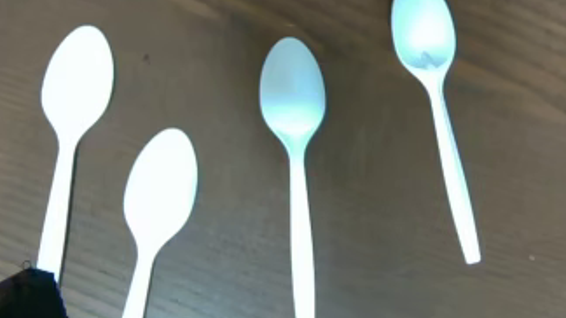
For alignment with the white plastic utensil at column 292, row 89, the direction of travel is left.
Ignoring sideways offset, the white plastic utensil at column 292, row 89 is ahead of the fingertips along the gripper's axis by 22 cm.
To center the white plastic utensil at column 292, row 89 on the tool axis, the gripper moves 2 cm to the left and 6 cm down.
